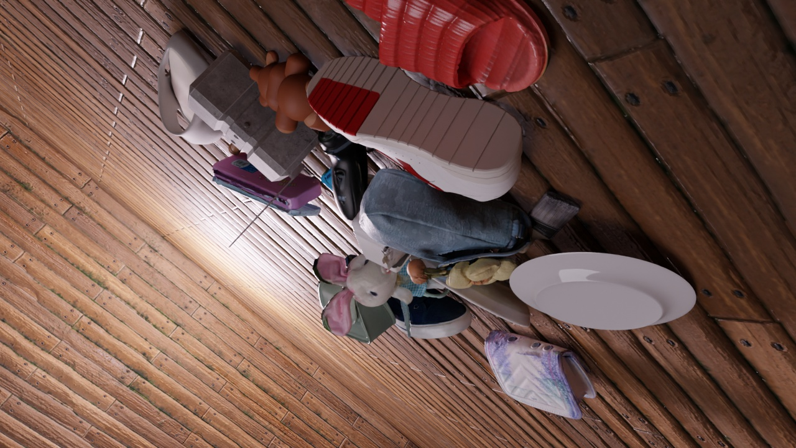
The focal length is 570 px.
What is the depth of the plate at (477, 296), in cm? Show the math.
Edges: (430, 280), (530, 324)
Real size parallel to the image plane: about 14.7 cm
Apparent size = sqrt((530 - 430)^2 + (324 - 280)^2) = 109 px
Depth = focal length * real size / apparent size = 570 * 14.7 / 109 = 76.9 cm
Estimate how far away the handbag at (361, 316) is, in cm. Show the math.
Edges: (318, 295), (395, 322)
Real size parallel to the image plane: about 13.7 cm
Apparent size = sqrt((395 - 318)^2 + (322 - 295)^2) = 82 px
Depth = focal length * real size / apparent size = 570 * 13.7 / 82 = 95.2 cm
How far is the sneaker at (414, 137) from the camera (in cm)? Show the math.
Edges: (307, 85), (520, 168)
Real size parallel to the image plane: about 23.5 cm
Apparent size = sqrt((520 - 307)^2 + (168 - 85)^2) = 229 px
Depth = focal length * real size / apparent size = 570 * 23.5 / 229 = 58.5 cm
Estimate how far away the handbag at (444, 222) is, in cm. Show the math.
Edges: (361, 199), (527, 247)
Real size parallel to the image plane: about 19.5 cm
Apparent size = sqrt((527 - 361)^2 + (247 - 199)^2) = 173 px
Depth = focal length * real size / apparent size = 570 * 19.5 / 173 = 64.2 cm
